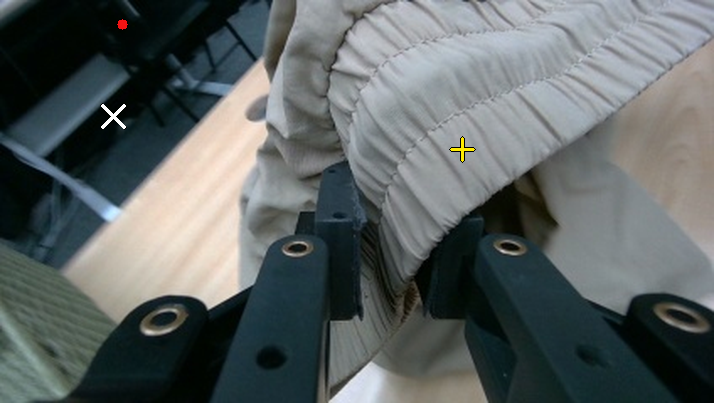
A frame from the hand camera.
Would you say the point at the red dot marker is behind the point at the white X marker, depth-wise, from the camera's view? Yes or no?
No.
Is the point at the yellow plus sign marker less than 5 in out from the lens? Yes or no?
Yes.
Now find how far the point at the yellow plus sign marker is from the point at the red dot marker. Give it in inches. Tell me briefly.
About 78.4 in apart.
